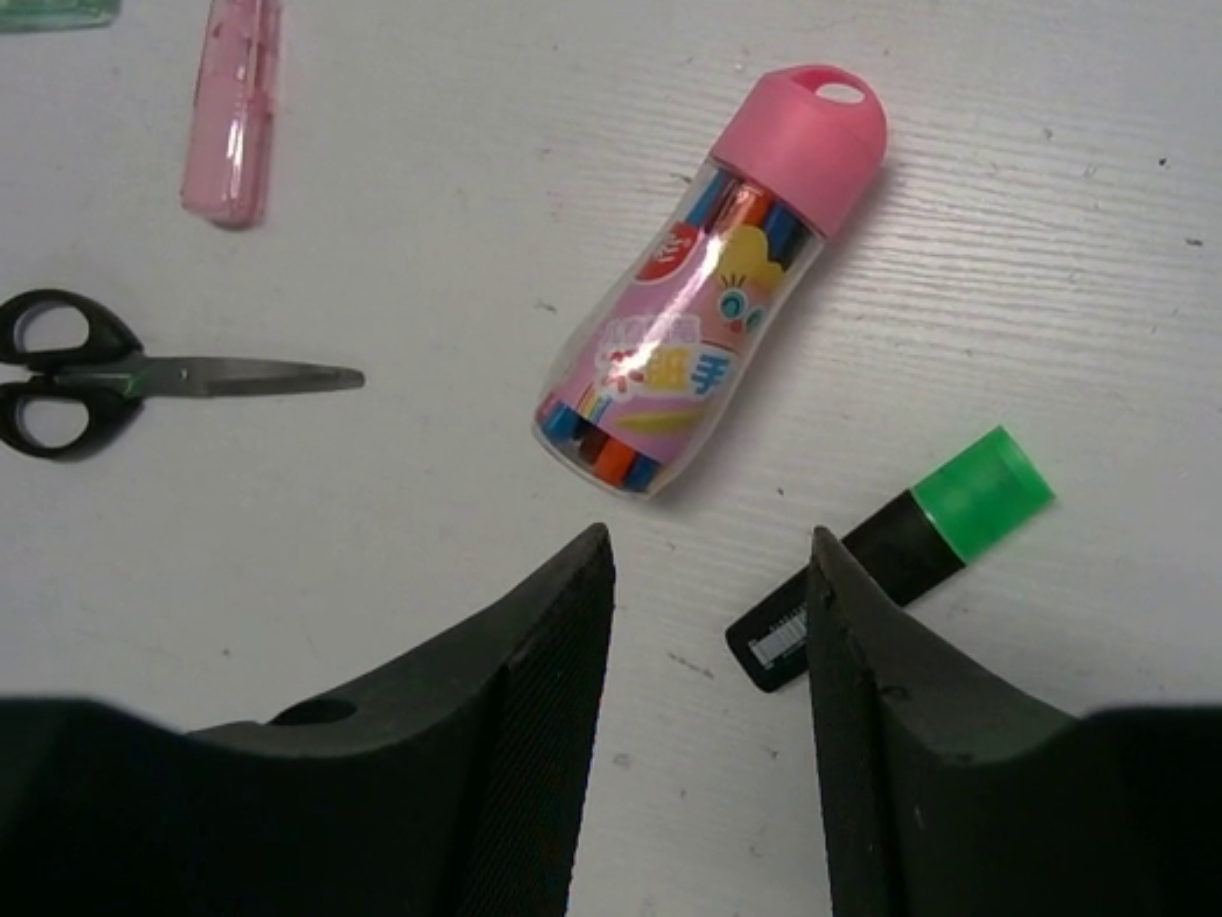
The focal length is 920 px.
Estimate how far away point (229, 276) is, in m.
0.33
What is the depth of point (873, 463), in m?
0.28
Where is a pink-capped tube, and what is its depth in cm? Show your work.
Location: (700, 330)
Endpoints: (583, 472), (849, 72)
Size in pixels = sqrt((849 - 583)**2 + (472 - 72)**2) = 480 px
Physical size ~ 13.6 cm
Depth = focal length * physical size / size in pixels = 920 * 13.6 / 480 = 26.1 cm
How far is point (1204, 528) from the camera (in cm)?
25.7
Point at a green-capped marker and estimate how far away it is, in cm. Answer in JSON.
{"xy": [919, 537], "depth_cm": 26.1}
